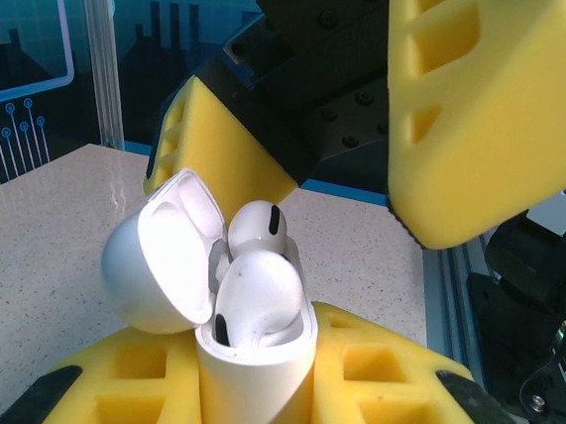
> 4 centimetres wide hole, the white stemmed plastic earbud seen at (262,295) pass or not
Yes.
